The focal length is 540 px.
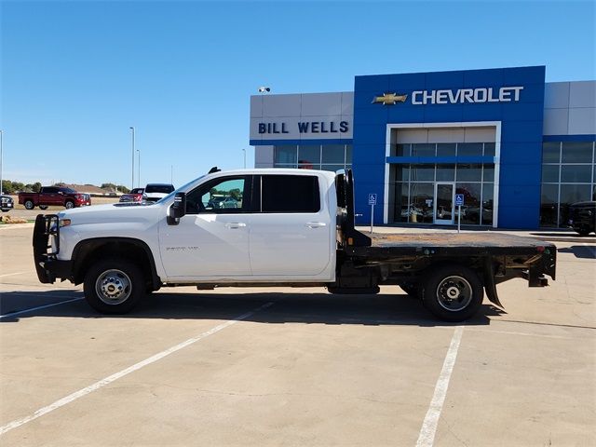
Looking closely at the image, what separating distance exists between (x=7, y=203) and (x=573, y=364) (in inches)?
1549

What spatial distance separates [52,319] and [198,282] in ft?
6.71

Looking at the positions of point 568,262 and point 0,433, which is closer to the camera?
point 0,433

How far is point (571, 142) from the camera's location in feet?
94.2

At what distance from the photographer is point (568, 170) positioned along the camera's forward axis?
94.6 ft

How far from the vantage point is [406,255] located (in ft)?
24.2

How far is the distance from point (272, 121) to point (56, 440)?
104 ft

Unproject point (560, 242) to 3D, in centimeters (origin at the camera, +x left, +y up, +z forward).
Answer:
(-1031, -75, 2116)

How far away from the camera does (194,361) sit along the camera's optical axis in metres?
5.55

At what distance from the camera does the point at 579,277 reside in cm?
1180

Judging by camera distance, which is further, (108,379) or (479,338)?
(479,338)

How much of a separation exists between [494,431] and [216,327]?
395 cm

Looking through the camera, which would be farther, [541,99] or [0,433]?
[541,99]

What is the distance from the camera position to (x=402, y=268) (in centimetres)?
768

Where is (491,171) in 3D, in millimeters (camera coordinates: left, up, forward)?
(-10731, 2870, 29875)

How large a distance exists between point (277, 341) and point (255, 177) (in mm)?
2431

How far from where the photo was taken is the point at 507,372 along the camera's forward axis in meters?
5.34

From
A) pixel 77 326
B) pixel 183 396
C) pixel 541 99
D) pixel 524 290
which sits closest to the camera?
pixel 183 396

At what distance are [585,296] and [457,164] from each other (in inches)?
856

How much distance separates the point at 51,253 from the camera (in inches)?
299

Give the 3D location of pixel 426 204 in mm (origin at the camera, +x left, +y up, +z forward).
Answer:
(-7461, 1112, 31344)

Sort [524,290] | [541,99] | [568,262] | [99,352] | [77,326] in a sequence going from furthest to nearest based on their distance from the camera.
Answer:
[541,99] → [568,262] → [524,290] → [77,326] → [99,352]

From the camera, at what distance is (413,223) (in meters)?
31.4
